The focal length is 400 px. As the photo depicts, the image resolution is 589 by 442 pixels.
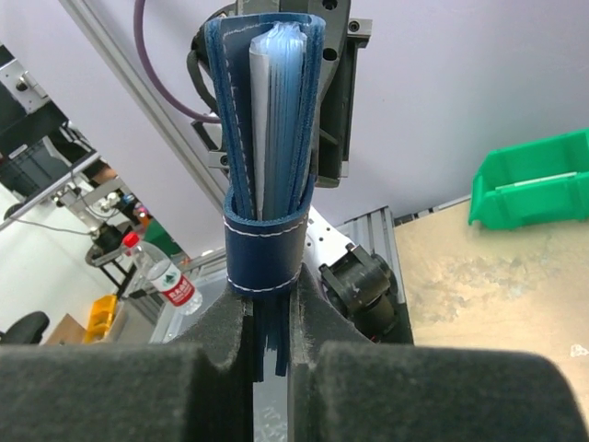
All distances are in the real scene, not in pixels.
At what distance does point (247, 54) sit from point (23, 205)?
4.249 feet

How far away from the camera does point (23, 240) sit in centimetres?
262.0

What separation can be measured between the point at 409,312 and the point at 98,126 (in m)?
0.793

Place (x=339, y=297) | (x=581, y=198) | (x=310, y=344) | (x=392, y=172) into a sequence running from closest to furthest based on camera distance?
(x=310, y=344), (x=339, y=297), (x=581, y=198), (x=392, y=172)

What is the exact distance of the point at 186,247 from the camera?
1164 millimetres

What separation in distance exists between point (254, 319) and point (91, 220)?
162.3 centimetres

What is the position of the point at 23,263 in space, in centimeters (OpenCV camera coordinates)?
(-180.4, 28.4, 255.0)

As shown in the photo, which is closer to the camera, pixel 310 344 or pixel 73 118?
pixel 310 344

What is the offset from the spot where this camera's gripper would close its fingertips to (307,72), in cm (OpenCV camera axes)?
(1.1, -4.9, -6.4)

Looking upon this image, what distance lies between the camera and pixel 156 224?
1317mm

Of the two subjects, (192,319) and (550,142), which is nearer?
(550,142)

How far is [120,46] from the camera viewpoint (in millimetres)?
693

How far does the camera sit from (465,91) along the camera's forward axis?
0.692m

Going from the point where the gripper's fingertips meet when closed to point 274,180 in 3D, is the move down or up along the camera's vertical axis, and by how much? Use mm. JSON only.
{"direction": "up", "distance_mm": 27}

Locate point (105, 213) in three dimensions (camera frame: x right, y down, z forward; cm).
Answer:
(-73.4, -3.0, 151.3)

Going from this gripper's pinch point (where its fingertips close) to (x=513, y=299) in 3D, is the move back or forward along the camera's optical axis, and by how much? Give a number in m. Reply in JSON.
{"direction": "forward", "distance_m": 0.397}

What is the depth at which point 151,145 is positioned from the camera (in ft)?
2.994

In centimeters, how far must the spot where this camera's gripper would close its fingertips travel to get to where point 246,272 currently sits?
4.3

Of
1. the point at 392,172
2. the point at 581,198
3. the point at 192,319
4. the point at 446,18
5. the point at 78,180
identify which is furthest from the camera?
the point at 78,180

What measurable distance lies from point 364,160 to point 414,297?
285 millimetres

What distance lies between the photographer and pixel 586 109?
0.693 m

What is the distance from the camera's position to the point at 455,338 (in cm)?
54.5

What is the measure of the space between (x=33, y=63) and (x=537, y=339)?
105.5 centimetres

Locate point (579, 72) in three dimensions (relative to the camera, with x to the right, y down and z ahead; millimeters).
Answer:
(457, -239, 661)

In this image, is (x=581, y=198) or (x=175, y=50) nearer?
(x=581, y=198)

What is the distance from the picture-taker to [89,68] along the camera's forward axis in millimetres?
819

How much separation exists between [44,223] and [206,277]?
2395 millimetres
